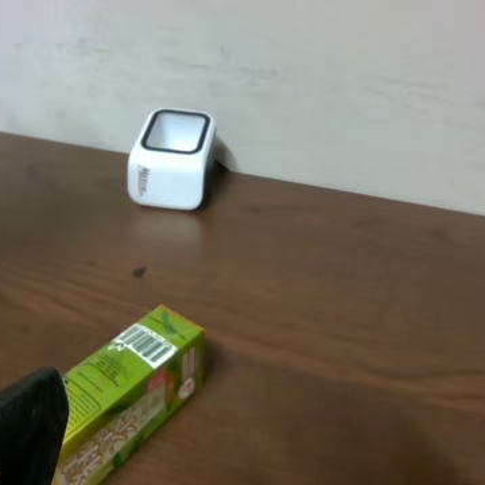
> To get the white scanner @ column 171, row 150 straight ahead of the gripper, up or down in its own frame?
down
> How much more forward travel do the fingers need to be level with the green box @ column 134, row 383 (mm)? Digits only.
99
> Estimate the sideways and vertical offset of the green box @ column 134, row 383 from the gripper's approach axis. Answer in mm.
73 to the left; 87 down
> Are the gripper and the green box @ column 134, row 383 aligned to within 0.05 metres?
nope
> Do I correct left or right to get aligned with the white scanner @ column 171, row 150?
left
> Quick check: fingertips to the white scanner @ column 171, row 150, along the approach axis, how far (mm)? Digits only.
412
